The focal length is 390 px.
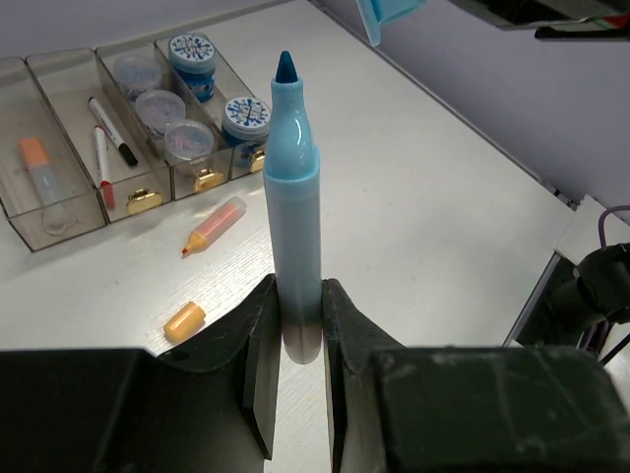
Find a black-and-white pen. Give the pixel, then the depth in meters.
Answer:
(113, 131), 0.491 meters

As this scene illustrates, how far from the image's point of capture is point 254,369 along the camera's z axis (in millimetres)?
62

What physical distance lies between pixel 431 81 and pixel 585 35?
0.736 m

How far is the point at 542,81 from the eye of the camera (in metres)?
0.664

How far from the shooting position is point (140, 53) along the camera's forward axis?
0.530m

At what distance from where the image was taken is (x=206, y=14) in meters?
0.704

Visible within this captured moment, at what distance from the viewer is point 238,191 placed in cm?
51.3

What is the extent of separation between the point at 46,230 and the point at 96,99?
9.02 inches

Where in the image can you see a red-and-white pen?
(101, 168)

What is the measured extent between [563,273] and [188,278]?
21.67 inches

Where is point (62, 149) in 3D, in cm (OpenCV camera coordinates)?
(-31.0, -11.3, 46.3)

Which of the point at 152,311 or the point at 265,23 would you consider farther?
the point at 265,23

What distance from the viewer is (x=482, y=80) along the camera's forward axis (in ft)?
2.389

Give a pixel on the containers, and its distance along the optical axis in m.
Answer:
[59,232], 0.400 m

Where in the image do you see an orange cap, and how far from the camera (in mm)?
[184, 321], 390 mm

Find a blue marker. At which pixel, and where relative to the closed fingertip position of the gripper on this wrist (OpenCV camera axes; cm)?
(293, 217), offset (0.0, -2.3, -5.1)

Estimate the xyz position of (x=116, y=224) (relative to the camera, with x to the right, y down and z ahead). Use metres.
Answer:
(-0.233, -0.021, 0.442)

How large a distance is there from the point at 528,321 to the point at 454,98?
1.574ft

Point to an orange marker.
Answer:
[215, 225]

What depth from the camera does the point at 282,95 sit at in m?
0.085

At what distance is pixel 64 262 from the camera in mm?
405

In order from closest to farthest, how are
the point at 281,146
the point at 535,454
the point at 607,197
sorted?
the point at 535,454 → the point at 281,146 → the point at 607,197
